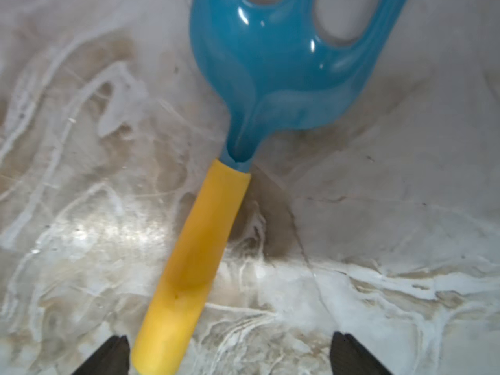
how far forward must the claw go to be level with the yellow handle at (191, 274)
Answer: 22 mm in the pointing direction.
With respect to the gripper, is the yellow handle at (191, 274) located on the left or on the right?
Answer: Left, I think.
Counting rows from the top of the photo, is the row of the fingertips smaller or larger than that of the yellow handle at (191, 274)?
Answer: The row number is larger for the fingertips.
